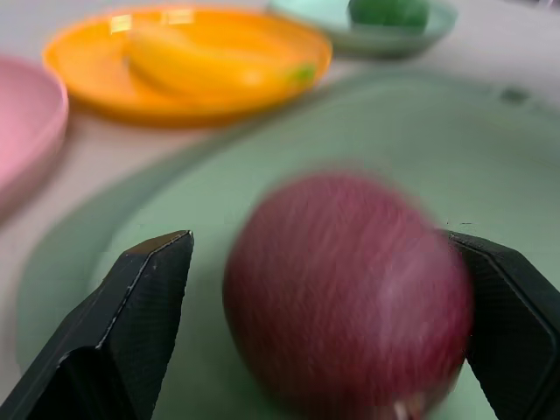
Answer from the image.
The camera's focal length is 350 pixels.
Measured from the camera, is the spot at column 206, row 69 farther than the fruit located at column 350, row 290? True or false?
True.
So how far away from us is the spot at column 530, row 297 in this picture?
Roughly 63 mm.
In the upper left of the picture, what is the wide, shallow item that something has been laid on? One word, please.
Plate
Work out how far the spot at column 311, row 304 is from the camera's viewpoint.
It's roughly 64 mm from the lens.
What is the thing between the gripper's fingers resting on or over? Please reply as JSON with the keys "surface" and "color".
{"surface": "plate", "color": "green"}
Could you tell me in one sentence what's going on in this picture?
A blurry, dark red, round fruit or vegetable sits between two black gripper fingers over a green plate, with a pink dish, an orange plate holding something yellow, and a pale teal dish holding something green around it.
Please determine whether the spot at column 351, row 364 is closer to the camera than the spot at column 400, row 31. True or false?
True.
